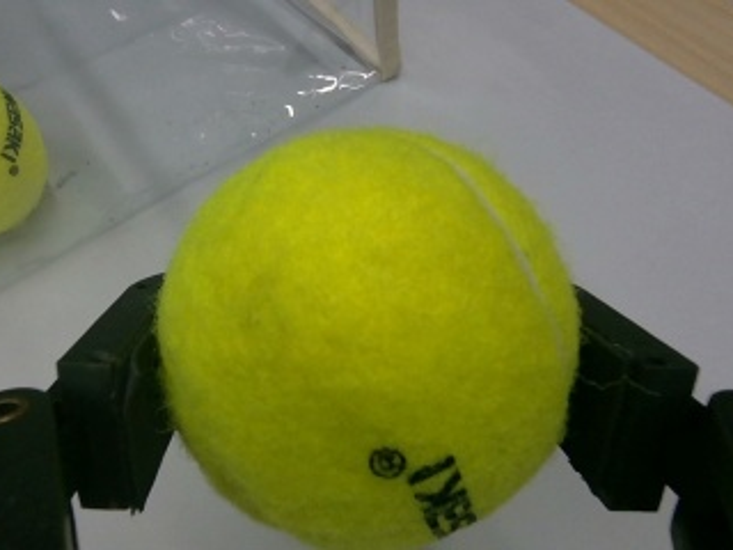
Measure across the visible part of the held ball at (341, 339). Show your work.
Real size ~ 6.0 cm
Opposite edges: (159, 339), (578, 339)
Apparent size = 578 - 159 = 419 px
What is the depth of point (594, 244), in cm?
19.3
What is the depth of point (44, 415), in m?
0.063
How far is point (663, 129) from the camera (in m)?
0.217
